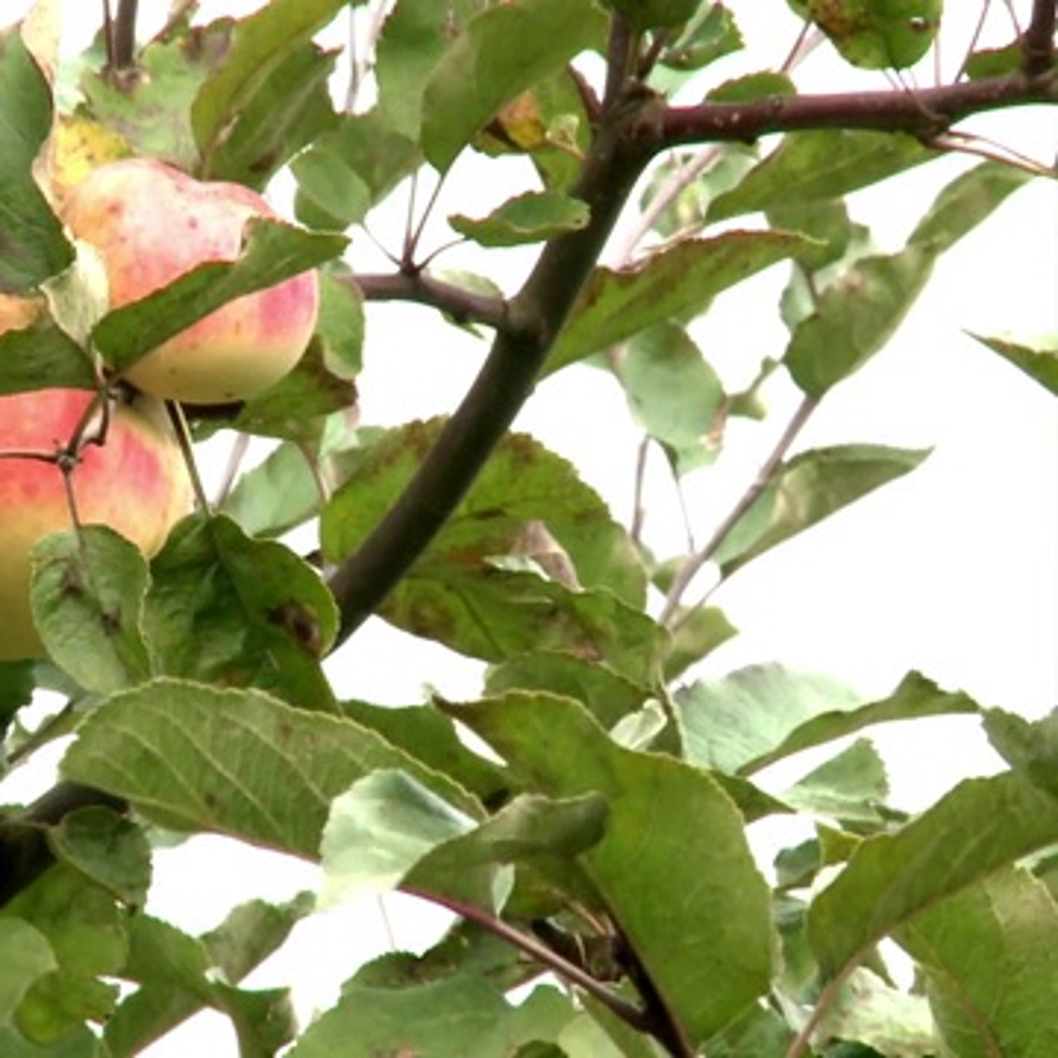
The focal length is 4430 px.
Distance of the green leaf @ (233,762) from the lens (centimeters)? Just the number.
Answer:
82.8
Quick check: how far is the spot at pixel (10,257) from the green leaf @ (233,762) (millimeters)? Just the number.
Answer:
117
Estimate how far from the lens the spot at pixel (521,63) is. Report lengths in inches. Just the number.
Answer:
37.3
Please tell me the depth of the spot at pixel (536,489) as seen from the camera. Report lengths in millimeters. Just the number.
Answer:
1035
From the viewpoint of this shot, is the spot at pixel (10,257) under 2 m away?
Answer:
Yes.
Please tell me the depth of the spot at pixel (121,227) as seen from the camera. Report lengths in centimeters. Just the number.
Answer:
91.5
